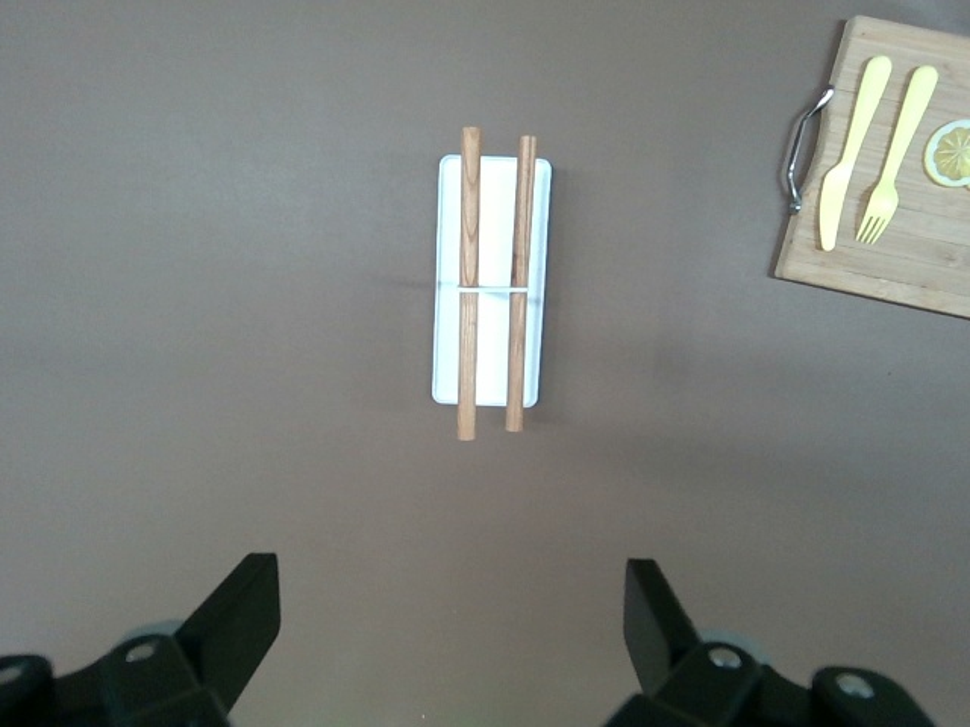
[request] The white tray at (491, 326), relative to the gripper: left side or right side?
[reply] Right
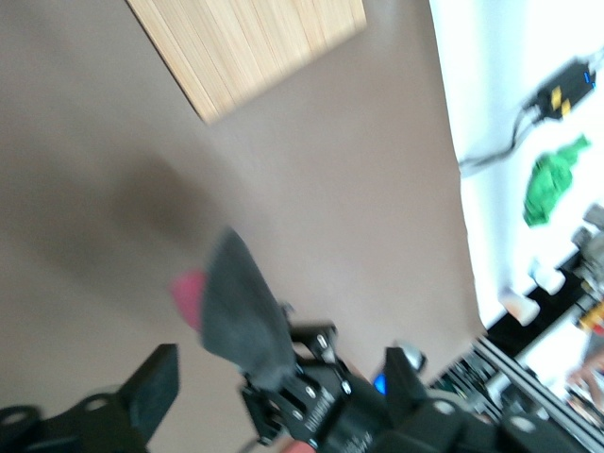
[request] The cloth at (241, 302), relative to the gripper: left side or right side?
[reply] Left
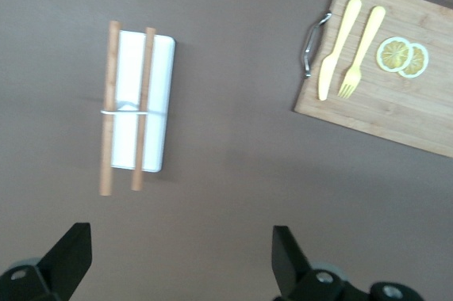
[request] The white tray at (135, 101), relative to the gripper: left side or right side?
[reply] Left
